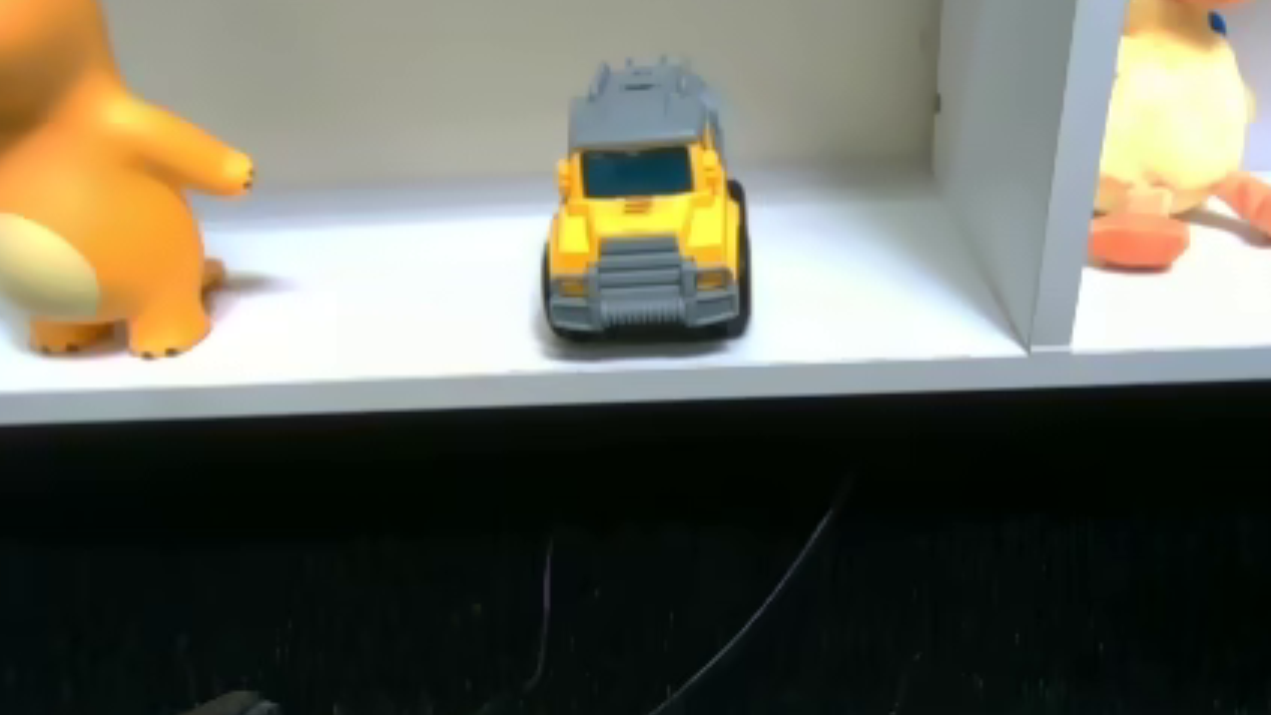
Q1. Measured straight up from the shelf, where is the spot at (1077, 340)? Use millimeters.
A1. 0 mm.

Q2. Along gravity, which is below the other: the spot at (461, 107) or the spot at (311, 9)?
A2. The spot at (461, 107).

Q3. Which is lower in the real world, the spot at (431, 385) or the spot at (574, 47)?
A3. The spot at (431, 385).

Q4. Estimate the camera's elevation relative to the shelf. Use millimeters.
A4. 141 mm.

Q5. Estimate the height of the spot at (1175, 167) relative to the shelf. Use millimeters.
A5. 27 mm.

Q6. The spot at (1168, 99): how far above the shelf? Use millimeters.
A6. 47 mm.

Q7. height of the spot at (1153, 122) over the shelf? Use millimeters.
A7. 41 mm.

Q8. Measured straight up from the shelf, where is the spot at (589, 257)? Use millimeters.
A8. 35 mm.

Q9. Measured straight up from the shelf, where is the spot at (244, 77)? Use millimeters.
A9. 51 mm.

